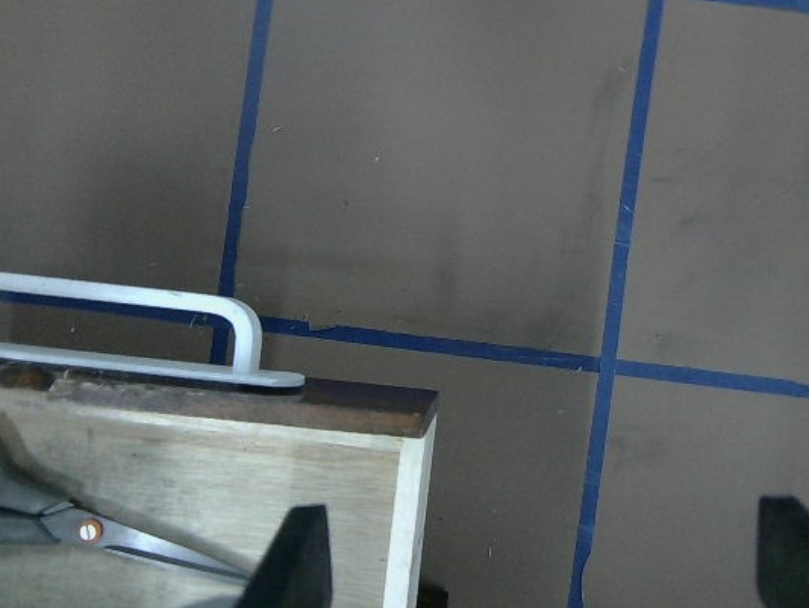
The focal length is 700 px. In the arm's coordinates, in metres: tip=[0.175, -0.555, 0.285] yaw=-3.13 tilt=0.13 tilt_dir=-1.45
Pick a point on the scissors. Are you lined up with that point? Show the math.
Scissors: pixel (37, 514)
Where the gripper would land: (517, 364)
Offset right in the image ≈ -0.223 m
Offset up in the image ≈ -0.049 m
Image right, in the arm's axes = (cos(yaw), sin(yaw)) = (cos(-3.13), sin(-3.13)) = (-1.000, -0.012)
Image up, in the arm's axes = (-sin(yaw), cos(yaw)) = (0.012, -1.000)
Move = offset right * image right + offset up * image up = -0.223 * (-1.000, -0.012) + (-0.049) * (0.012, -1.000) = (0.222, 0.052) m
New position = tip + move = (0.175, -0.555) + (0.222, 0.052) = (0.397, -0.503) m
Distance to move = sqrt(0.222^2 + 0.052^2) = 0.228 m
Lined up (within 0.02 m)? 0.228 >= 0.02, so no
